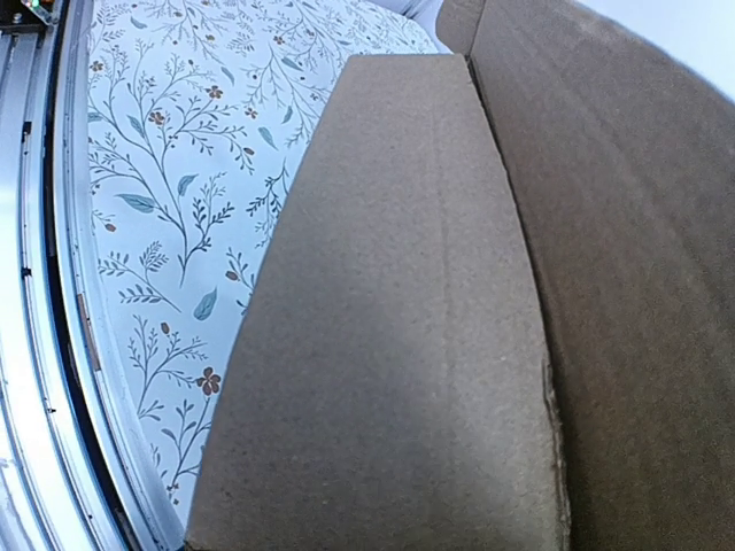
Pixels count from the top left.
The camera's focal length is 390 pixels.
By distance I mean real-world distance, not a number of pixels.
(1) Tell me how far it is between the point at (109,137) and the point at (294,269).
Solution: 31.0cm
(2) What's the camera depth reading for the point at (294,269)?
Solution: 6.6cm
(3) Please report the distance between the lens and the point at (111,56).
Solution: 29.0cm
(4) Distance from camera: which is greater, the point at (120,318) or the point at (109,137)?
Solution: The point at (109,137)
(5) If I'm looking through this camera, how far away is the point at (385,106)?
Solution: 11.0cm
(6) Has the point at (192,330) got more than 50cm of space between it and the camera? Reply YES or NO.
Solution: NO
